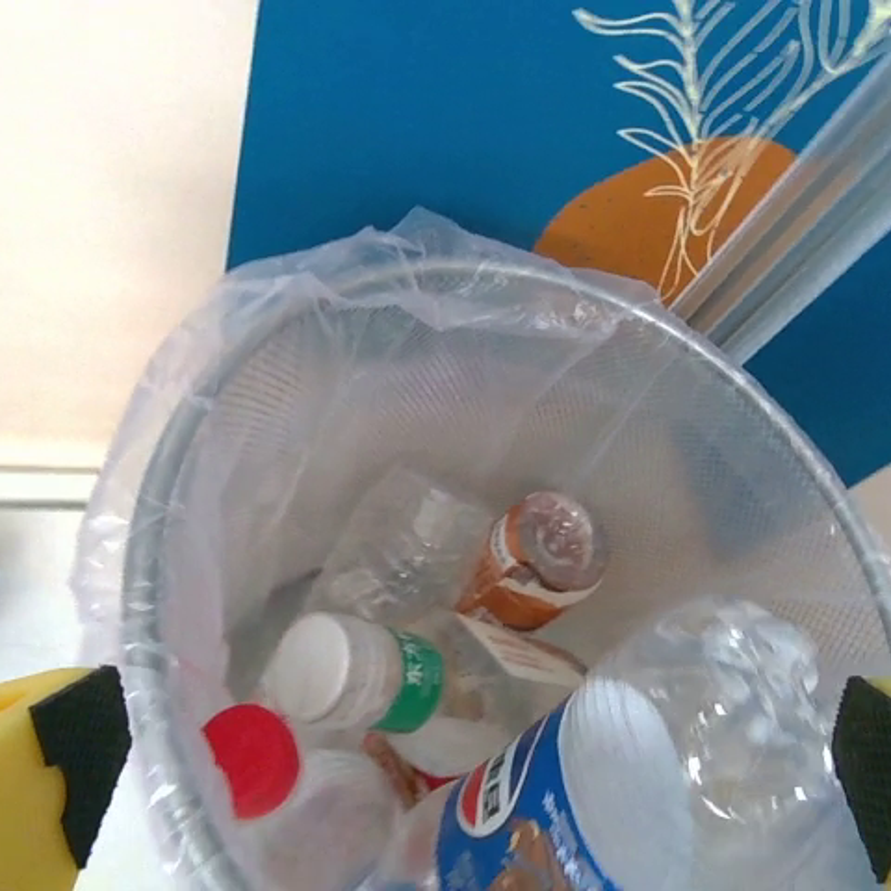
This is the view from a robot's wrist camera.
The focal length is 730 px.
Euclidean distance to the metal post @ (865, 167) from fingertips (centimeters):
33.6
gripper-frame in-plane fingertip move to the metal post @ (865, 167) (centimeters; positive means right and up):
17.6, 3.7
